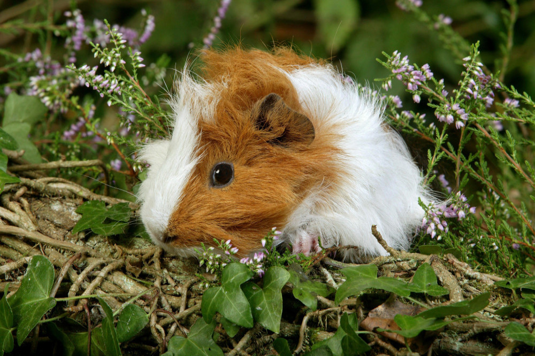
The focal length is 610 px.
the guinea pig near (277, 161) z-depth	34.6 centimeters.
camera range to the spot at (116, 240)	37.2 centimeters.
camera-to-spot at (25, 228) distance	35.5 centimeters.
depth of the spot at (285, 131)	34.8 centimeters.
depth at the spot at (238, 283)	30.6 centimeters.
